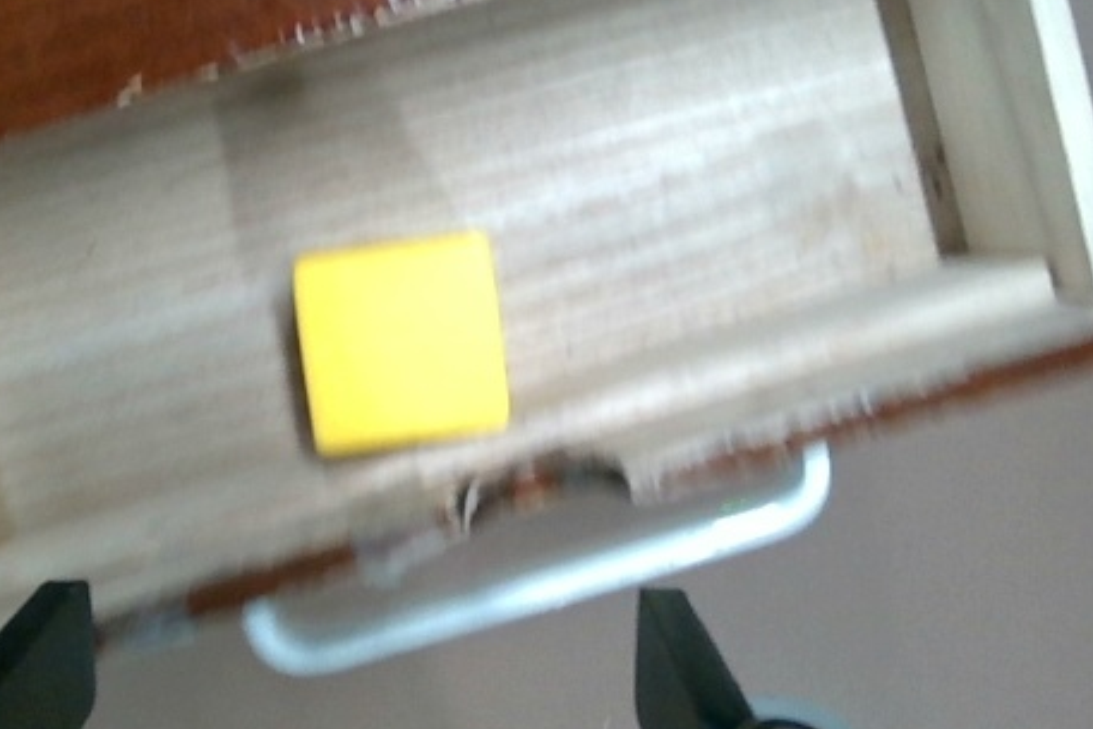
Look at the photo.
1. Splitting the photo down the middle, which half would be wrong to throw away if the part of the drawer at pixel (777, 161) is needed, left or right?
right
2. On which side should I place a label so it sits over the drawer at pixel (777, 161), left or right?
right
3. Suppose the picture is drawn on a screen starting at its top row. Which shows up first, the white handle or the yellow block at pixel (399, 327)?
the yellow block
4. Which side should I shove the white handle from, left or right, so it slides out of the frame across the closer side edge?
right
